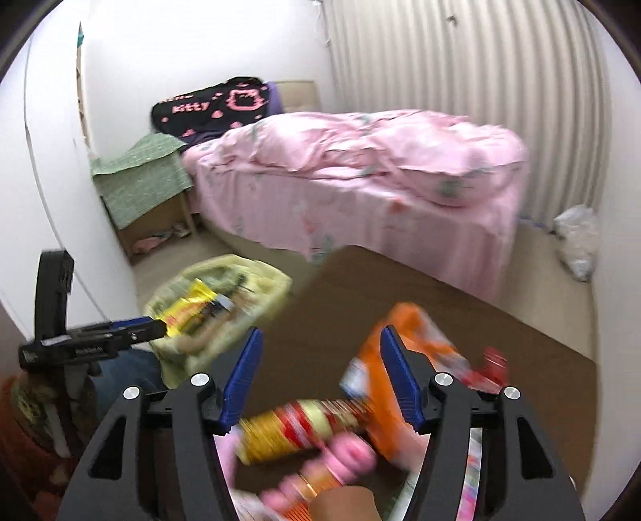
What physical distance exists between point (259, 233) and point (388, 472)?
0.934 m

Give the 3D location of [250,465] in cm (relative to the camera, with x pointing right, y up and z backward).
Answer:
(-6.7, -18.6, -17.5)

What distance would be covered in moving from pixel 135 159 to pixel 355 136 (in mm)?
1365

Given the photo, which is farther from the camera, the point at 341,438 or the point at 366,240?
the point at 366,240

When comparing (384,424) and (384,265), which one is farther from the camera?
(384,265)

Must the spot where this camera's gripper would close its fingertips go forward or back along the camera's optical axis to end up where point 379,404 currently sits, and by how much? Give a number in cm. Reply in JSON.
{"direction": "forward", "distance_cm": 4.5}

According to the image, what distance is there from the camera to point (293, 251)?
0.839 metres

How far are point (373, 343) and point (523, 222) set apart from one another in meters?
2.050

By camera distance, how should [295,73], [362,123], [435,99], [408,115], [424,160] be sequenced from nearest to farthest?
[424,160], [362,123], [408,115], [435,99], [295,73]

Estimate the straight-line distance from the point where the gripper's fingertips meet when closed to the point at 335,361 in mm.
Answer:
157

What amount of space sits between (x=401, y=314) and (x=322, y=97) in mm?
2733

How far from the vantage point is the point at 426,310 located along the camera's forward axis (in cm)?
32.2

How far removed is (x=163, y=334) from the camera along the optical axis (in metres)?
0.204

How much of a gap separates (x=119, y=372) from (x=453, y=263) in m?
0.616

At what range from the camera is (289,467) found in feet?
0.575

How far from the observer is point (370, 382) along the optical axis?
18.8 cm

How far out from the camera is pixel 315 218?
0.664 metres

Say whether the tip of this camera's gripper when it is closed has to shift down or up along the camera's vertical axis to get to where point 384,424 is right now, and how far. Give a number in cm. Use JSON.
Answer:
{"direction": "down", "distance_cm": 8.8}

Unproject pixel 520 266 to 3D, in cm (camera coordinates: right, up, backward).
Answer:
(114.2, 1.7, -108.8)

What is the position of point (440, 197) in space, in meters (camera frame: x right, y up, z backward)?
(0.202, 0.121, -0.372)

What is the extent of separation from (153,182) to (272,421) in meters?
1.645

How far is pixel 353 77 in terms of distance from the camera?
2.007 meters

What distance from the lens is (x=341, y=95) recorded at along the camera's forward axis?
224.8 cm

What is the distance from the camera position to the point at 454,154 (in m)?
0.320

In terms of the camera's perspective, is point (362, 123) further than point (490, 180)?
Yes

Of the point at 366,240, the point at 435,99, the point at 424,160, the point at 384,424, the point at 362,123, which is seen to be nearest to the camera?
the point at 384,424

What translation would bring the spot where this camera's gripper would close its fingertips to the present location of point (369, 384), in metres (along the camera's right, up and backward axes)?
(0.039, -0.059, -0.061)
